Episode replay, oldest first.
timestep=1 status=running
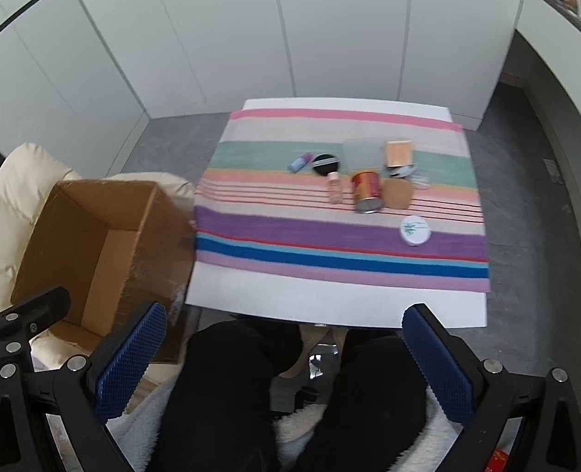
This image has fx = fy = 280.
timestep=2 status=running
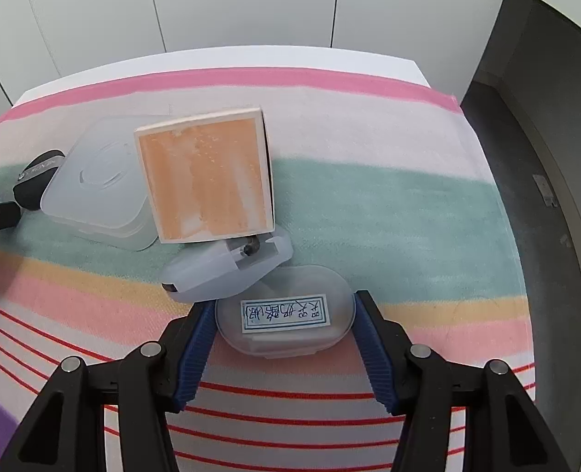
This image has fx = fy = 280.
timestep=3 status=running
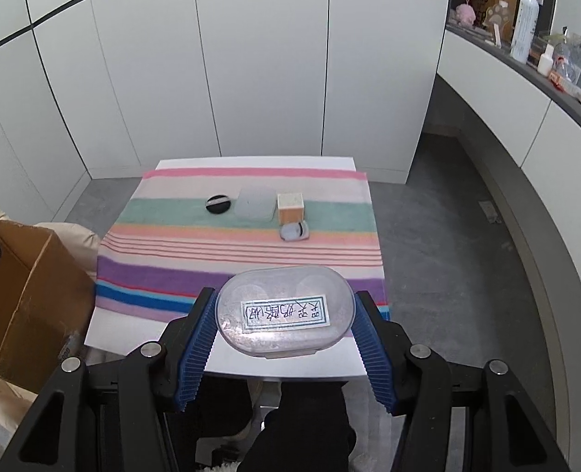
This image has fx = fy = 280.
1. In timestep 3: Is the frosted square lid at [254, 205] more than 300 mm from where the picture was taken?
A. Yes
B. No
A
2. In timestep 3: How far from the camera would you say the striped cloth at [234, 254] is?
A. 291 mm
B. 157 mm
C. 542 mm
C
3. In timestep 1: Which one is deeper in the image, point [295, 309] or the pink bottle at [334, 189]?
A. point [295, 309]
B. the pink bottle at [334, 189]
B
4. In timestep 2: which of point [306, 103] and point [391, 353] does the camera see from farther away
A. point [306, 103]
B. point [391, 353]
A
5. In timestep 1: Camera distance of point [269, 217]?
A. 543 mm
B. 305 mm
A
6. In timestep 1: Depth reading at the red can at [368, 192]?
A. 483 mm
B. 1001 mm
A
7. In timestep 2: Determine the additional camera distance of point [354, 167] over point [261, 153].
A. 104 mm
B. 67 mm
B
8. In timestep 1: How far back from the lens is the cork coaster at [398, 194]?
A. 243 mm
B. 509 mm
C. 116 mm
B
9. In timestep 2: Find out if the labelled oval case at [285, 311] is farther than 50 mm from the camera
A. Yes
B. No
A
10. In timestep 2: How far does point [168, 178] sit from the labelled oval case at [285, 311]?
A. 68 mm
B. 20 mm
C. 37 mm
A
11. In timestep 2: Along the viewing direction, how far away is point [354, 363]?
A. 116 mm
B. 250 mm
A
